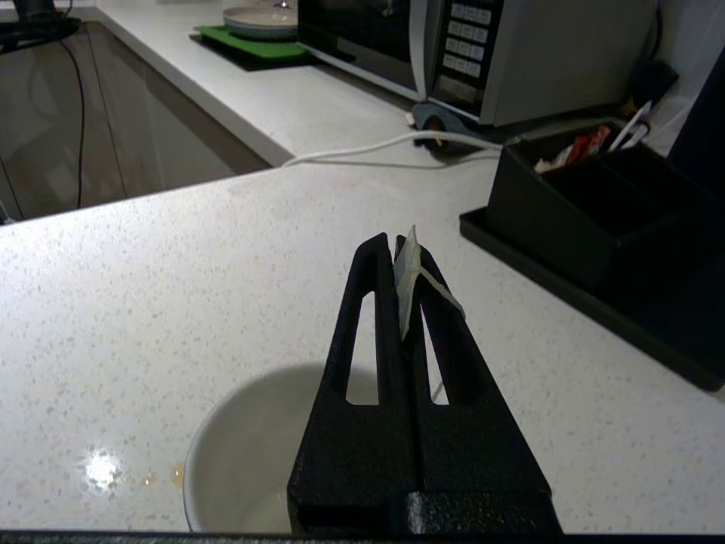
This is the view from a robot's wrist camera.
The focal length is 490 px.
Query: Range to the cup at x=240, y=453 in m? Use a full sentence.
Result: The camera depth at the cup at x=240, y=453 is 0.188 meters.
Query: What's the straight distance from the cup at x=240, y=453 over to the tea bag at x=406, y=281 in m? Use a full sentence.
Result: distance from the cup at x=240, y=453 to the tea bag at x=406, y=281 is roughly 0.116 meters
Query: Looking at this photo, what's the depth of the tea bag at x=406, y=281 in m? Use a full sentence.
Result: The tea bag at x=406, y=281 lies at roughly 0.113 meters from the camera.
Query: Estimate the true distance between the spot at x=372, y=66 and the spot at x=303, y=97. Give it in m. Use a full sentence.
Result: The actual distance between the spot at x=372, y=66 and the spot at x=303, y=97 is close to 0.118 meters.
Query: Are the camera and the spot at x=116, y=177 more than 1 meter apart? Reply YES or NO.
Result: YES.
